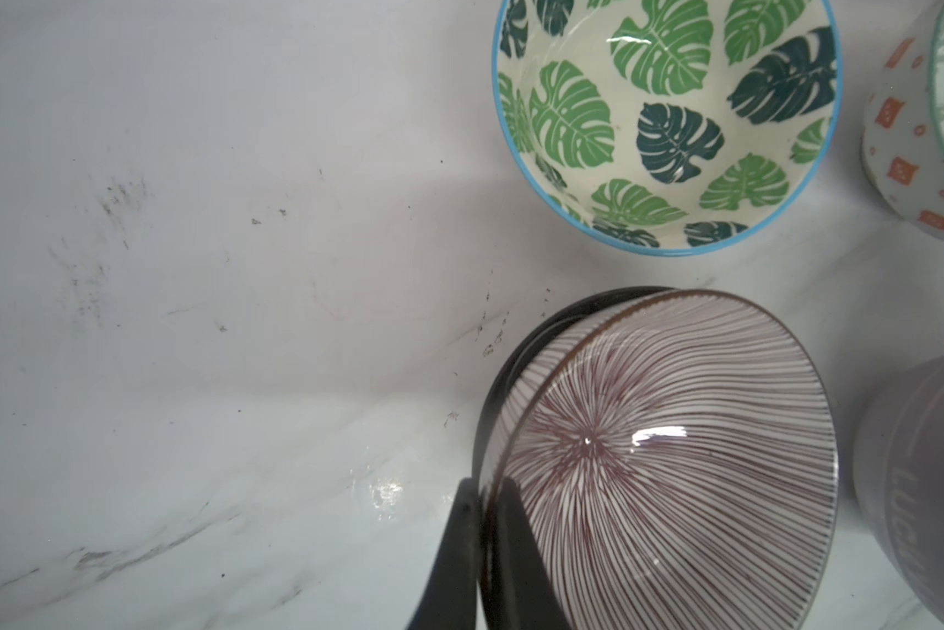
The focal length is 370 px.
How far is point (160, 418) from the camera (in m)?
0.174
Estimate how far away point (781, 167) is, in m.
0.135
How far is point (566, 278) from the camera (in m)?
0.181
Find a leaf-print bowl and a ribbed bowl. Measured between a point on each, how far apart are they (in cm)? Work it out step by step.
Leaf-print bowl: at (665, 105), depth ≈ 17.4 cm
Ribbed bowl: at (667, 461), depth ≈ 14.3 cm
Difference in the image plane ≈ 14.4 cm
Depth difference = 17.4 − 14.3 = 3.1 cm
Total distance = √(difference in the image plane² + depth difference²) = √(14.4² + 3.1²) = 14.7 cm
